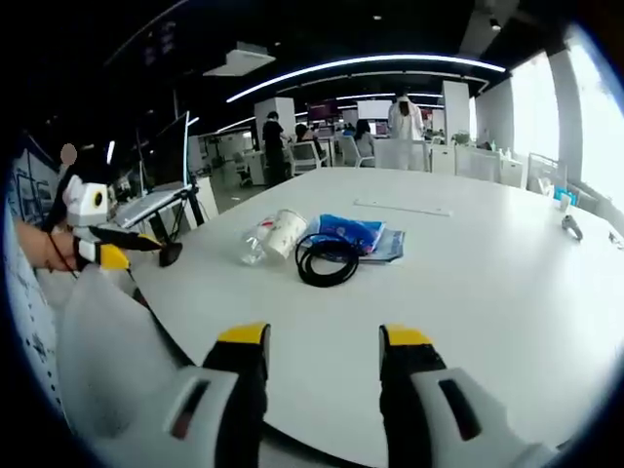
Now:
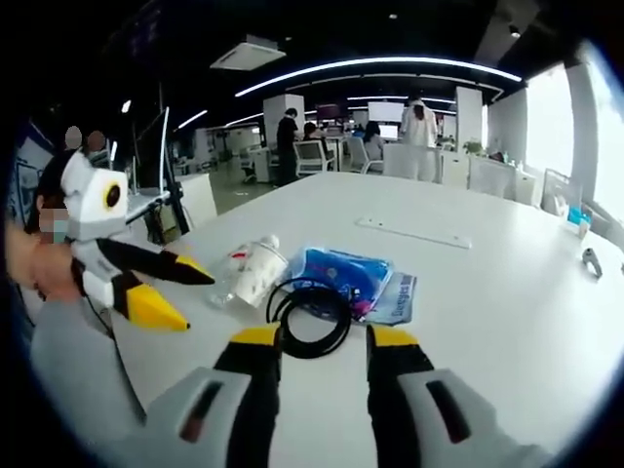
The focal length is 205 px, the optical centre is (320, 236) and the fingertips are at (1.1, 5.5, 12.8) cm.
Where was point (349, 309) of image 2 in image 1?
[356, 252]
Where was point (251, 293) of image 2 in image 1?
[282, 245]
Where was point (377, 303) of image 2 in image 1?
[377, 248]
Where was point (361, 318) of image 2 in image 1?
[365, 255]
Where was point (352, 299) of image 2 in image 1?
[358, 244]
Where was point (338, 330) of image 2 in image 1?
[349, 266]
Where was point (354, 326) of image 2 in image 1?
[362, 264]
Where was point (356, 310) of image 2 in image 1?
[361, 251]
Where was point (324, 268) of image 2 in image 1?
[334, 228]
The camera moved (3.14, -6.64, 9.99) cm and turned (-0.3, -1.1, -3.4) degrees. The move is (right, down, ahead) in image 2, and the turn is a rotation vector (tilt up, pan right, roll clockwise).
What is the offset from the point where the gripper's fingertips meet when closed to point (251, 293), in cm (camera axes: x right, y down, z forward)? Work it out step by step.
Match in image 1: (282, 245)
Lens distortion: too large to triangulate
Depth ≈ 25.7 cm
Right of the camera ≈ -9.4 cm
Down from the camera ≈ 7.7 cm
Offset = (right, down, depth) − fingertips = (-9.4, 7.7, 25.7) − (1.1, 5.5, 12.8) = (-10.5, 2.2, 12.9) cm
Is that point where the fingertips would close? no
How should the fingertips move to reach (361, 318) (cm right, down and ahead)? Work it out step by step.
Match in image 1: (365, 255)
Lens distortion: too large to triangulate
Depth ≈ 25.0 cm
Right of the camera ≈ 5.3 cm
Down from the camera ≈ 10.7 cm
Offset = (right, down, depth) − fingertips = (5.3, 10.7, 25.0) − (1.1, 5.5, 12.8) = (4.2, 5.2, 12.2) cm
Is that point where the fingertips would close? no
